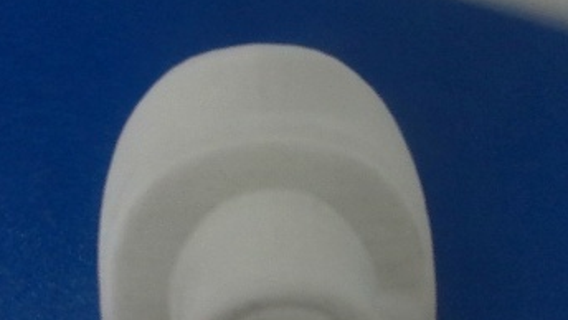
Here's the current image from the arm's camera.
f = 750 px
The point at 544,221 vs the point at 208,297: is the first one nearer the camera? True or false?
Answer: False
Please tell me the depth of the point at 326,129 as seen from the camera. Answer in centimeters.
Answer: 14.1 centimeters
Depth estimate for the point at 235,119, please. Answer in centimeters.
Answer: 13.6 centimeters
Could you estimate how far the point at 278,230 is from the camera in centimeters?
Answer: 13.1 centimeters
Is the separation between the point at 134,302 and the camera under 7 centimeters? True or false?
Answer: False
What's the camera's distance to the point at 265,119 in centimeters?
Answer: 13.7 centimeters
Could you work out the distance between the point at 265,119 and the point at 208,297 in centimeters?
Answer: 3.4 centimeters
